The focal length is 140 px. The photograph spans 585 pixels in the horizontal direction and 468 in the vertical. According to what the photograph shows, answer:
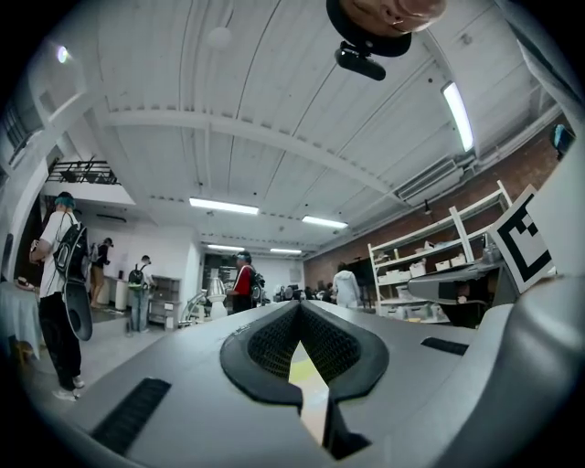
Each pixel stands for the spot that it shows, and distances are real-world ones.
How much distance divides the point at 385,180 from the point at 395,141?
89.5cm

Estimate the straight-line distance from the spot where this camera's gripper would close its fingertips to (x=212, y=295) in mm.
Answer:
355

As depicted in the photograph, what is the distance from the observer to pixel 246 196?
8.658ft

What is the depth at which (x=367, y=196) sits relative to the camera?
2819 mm

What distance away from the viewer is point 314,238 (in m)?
5.044

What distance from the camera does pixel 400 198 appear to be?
8.252ft

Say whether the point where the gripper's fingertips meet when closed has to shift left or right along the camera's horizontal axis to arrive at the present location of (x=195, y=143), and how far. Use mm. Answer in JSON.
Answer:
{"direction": "left", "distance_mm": 1394}

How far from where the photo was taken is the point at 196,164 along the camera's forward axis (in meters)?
1.772

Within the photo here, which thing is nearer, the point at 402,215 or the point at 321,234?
the point at 402,215

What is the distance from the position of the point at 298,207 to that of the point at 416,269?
109.08 inches

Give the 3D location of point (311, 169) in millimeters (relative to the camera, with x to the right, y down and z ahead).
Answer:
(236, -1033, 2117)

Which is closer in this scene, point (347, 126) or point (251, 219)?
point (347, 126)

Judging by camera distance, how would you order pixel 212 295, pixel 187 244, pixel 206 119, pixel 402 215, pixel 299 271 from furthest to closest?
pixel 299 271
pixel 187 244
pixel 402 215
pixel 206 119
pixel 212 295

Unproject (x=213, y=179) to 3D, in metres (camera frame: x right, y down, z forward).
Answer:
(-1.437, -0.931, 2.100)

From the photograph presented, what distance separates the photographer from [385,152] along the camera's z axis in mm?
1736

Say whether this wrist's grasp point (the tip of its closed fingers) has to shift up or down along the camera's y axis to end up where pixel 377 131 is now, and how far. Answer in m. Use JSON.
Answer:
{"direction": "up", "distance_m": 1.409}

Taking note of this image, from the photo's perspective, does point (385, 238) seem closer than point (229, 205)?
No

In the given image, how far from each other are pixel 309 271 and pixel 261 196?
446.0 centimetres

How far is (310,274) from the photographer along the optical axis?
6074 mm

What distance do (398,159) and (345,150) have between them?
3.277ft

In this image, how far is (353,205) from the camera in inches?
122.91

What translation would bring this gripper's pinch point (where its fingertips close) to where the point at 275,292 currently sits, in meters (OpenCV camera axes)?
(-0.764, 2.068, 4.632)

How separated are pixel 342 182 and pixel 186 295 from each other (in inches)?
187.38

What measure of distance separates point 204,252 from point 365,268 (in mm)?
5671

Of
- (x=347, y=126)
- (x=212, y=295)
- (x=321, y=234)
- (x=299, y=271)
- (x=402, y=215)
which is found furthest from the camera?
(x=299, y=271)

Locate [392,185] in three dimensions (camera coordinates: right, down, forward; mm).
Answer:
(1968, -993, 2432)

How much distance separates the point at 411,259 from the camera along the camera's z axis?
91.94 inches
